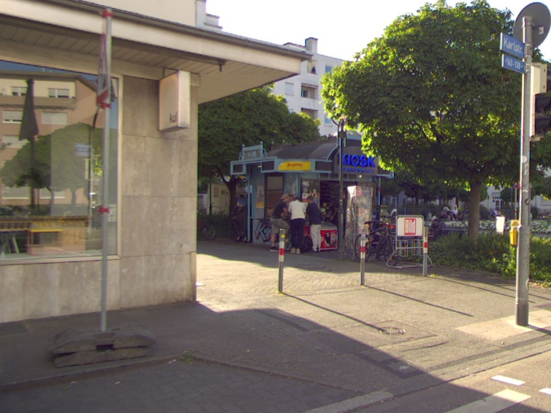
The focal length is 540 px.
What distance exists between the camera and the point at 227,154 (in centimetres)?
2030

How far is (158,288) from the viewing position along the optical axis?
725cm

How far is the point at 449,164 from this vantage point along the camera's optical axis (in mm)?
11903

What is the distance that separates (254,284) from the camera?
8.86 metres

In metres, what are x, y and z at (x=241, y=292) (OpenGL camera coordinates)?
(-0.48, -1.22, -8.12)

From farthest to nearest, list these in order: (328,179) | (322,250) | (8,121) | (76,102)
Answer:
(328,179) > (322,250) > (8,121) > (76,102)

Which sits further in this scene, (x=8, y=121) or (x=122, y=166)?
(x=8, y=121)

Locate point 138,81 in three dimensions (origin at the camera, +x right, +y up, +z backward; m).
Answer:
(-1.67, 1.51, -7.08)

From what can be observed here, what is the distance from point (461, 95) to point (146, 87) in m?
5.71

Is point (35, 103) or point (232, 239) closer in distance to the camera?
point (35, 103)

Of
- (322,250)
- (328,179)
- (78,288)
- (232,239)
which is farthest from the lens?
(232,239)

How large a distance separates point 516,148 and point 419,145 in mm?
2356

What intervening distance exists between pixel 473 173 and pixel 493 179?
46.2 inches

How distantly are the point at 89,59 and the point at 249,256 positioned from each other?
7540mm

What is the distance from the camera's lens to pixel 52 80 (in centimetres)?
1166

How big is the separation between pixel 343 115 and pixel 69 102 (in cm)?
604

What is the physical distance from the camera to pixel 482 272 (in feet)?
34.1

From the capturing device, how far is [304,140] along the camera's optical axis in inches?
881

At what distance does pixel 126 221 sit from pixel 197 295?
4.66 feet

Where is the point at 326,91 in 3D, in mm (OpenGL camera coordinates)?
(1213, 2590, -12624)

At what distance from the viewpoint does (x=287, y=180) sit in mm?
17593

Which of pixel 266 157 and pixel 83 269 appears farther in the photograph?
pixel 266 157

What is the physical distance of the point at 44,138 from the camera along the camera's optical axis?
40.6ft
